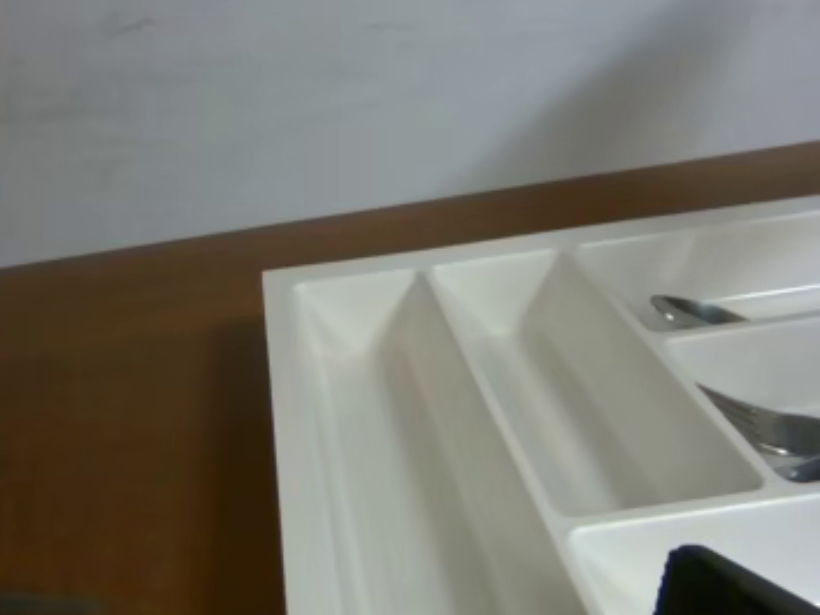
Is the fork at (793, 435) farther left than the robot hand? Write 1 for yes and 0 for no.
0
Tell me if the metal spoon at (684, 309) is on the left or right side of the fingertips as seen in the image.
right
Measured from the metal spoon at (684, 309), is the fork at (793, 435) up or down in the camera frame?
down
